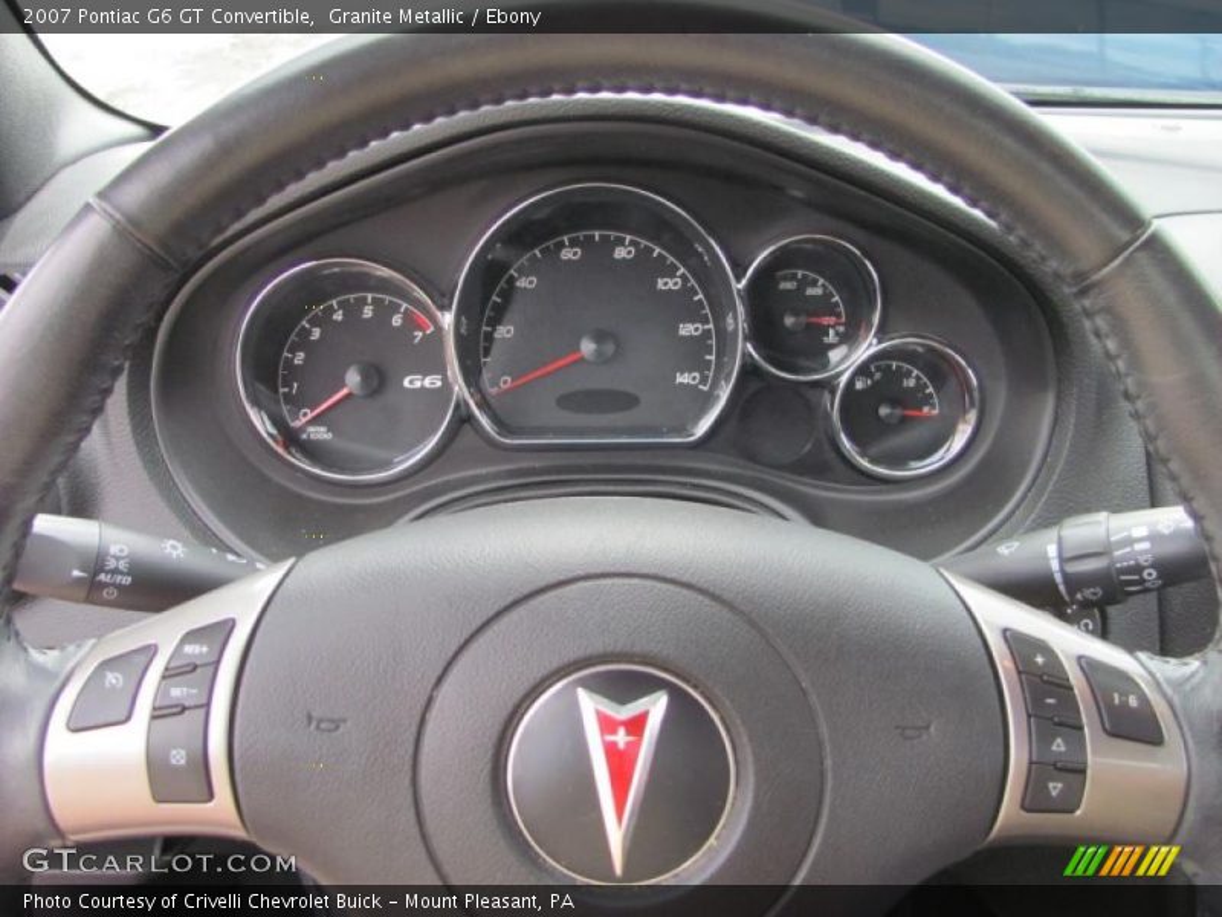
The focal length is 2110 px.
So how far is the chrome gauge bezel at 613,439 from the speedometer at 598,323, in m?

I get 0.058 meters.

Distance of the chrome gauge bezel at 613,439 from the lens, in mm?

Its depth is about 950 millimeters.

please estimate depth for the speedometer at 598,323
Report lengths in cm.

97.0 centimeters, roughly.

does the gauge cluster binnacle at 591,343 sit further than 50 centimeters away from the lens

yes

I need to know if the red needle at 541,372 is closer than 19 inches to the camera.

no

